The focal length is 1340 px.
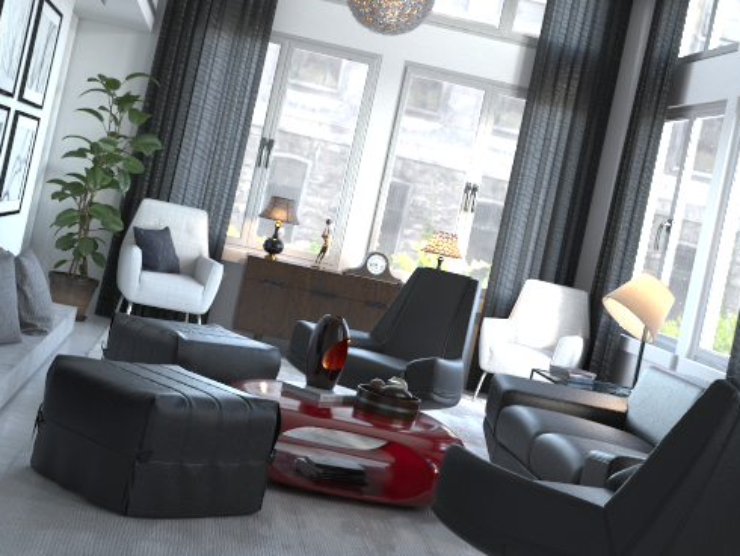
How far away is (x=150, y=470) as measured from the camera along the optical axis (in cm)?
400

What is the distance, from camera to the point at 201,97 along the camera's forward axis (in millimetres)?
8725

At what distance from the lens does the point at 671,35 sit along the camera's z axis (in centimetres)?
842

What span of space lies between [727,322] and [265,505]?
137 inches

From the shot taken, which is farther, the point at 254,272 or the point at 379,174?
the point at 379,174

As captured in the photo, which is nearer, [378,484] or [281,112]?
[378,484]

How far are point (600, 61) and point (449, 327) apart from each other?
3078 mm

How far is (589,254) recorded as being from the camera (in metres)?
9.21

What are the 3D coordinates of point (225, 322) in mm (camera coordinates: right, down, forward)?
(-962, 293, 8952)

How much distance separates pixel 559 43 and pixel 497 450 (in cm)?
394

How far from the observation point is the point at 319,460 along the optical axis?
5170 mm

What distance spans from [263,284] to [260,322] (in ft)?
0.78

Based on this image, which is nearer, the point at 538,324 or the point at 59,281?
the point at 59,281

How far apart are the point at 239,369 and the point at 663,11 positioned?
14.4 feet

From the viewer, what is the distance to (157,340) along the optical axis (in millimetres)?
5589

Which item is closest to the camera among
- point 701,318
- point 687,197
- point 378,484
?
point 378,484

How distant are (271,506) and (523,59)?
5.25 meters

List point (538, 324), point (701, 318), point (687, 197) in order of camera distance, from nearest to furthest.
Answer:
point (701, 318), point (687, 197), point (538, 324)

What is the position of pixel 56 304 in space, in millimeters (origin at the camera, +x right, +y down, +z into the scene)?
(-1775, 147, 7583)

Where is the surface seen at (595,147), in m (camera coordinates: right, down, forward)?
(1.53, -0.89, 9.06)

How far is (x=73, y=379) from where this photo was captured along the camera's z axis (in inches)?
166

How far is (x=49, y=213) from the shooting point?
28.7 ft

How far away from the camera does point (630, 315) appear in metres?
6.79
